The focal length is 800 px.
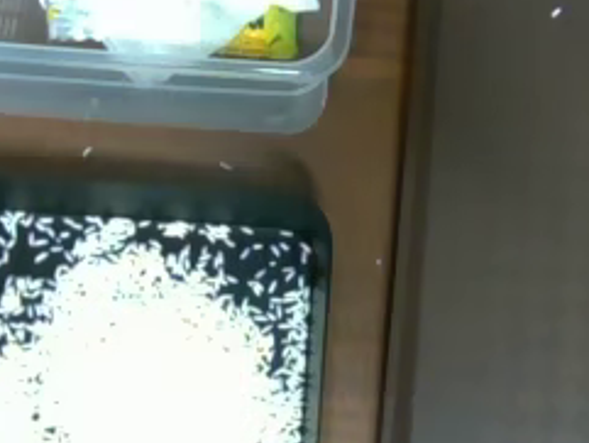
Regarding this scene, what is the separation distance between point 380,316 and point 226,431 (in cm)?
9.1

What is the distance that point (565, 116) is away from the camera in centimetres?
40.7

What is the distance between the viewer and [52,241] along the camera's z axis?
40.2 centimetres

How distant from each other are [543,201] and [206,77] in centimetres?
18.1

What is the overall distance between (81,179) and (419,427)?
0.203 metres

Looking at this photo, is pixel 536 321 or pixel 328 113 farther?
pixel 328 113

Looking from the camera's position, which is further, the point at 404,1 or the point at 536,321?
the point at 404,1

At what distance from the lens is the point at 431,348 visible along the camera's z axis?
383mm

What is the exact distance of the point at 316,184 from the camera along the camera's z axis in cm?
40.6

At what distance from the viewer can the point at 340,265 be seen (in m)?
0.395

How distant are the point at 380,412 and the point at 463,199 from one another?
0.371 feet

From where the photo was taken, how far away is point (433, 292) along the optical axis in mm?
389

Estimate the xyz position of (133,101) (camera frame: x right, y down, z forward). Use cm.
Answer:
(-7.6, -5.7, 38.0)

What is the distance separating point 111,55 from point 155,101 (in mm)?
45

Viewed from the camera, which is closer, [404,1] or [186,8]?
[186,8]

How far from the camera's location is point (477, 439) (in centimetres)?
37.2

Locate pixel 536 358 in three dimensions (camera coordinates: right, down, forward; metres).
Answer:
(0.117, 0.066, 0.380)

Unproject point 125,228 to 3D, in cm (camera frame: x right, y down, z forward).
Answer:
(-8.4, 0.4, 40.2)

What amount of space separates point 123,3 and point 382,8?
0.447 feet

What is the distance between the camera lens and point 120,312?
39.3cm

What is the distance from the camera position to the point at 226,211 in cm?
39.9
